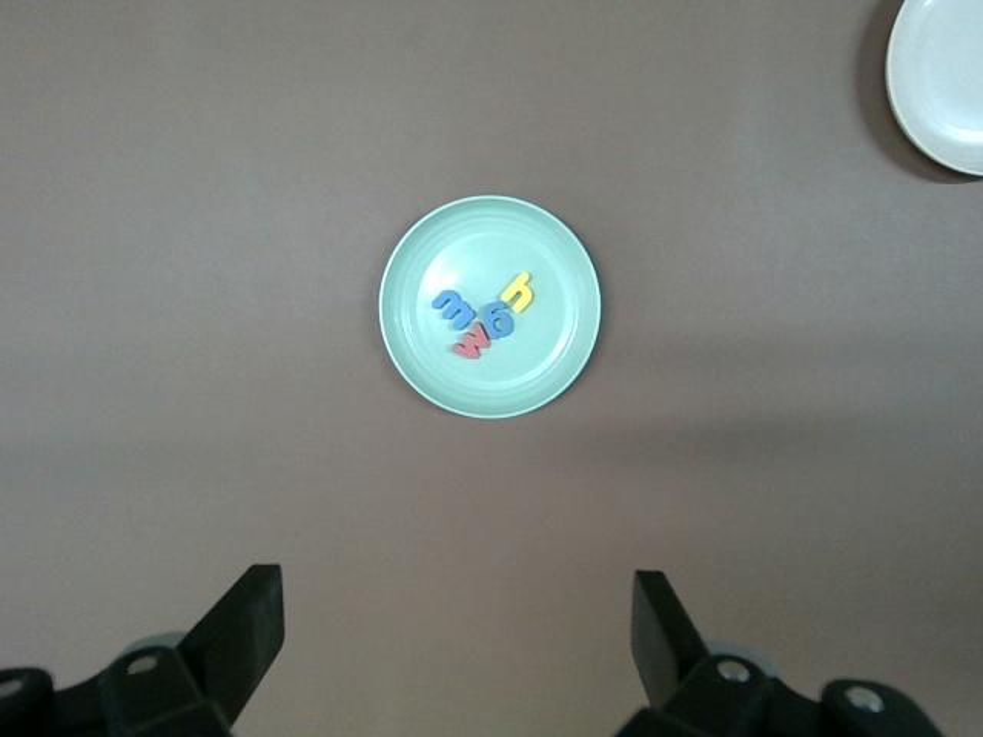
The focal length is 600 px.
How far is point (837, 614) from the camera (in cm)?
59.7
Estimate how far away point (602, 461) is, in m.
0.579
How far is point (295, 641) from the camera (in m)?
0.613
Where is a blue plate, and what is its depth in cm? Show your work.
Position in the image: (489, 352)
Edge pixels: (489, 195), (489, 418)
Size in the image = 418 - 195 = 223 px
Real size ≈ 20.1 cm
Depth = focal length · real size / size in the image = 600 · 20.1 / 223 = 54.1 cm
